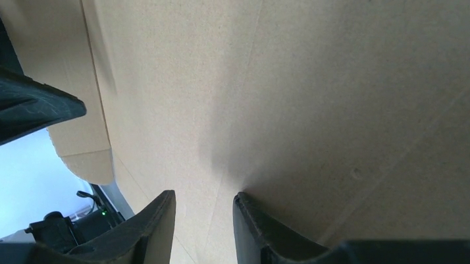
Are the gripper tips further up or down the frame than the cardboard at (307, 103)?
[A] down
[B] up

[A]

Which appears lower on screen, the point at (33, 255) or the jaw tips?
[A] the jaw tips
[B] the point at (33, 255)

[B]

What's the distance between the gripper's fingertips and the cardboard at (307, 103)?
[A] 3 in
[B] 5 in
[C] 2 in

[A]

